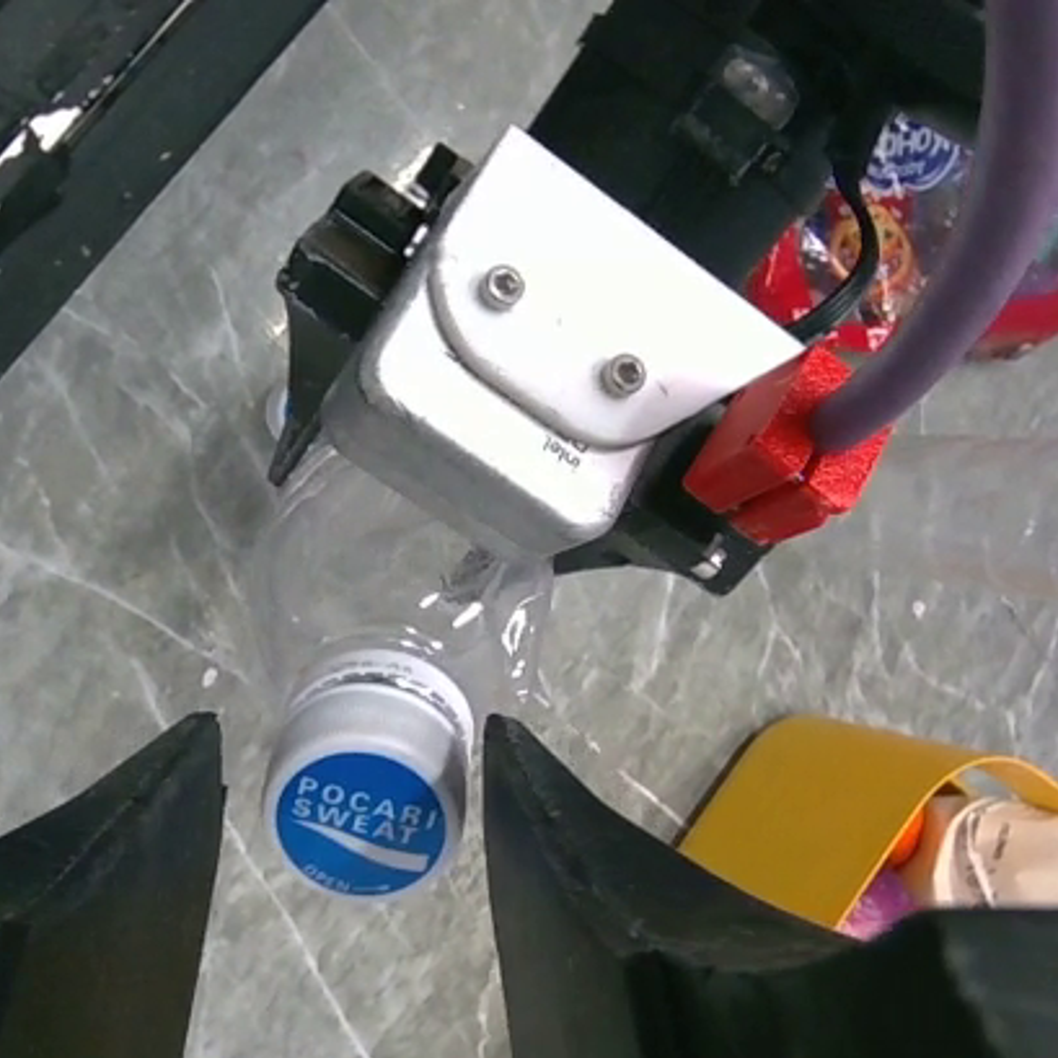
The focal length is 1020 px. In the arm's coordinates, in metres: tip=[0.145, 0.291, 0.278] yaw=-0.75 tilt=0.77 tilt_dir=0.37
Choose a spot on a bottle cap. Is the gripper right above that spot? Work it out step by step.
Bottle cap: at (368, 769)
Going straight down, the gripper lands at: (347, 741)
Error right in the image ≈ 0.000 m
Error up in the image ≈ -0.001 m
Image right, in the arm's axes = (cos(yaw), sin(yaw)) = (cos(-0.75), sin(-0.75)) = (0.732, -0.682)
Image up, in the arm's axes = (-sin(yaw), cos(yaw)) = (0.682, 0.732)
Move = error right × image right + error up × image up = 0.000 × (0.732, -0.682) + (-0.001) × (0.682, 0.732) = (-0.001, -0.001) m
Goal = tip + move = (0.145, 0.291) + (-0.001, -0.001) = (0.144, 0.290) m
Length of the move = √((-0.001)² + (-0.001)²) = 0.001 m
Lined up (within 0.02 m)? 0.001 < 0.02, so yes
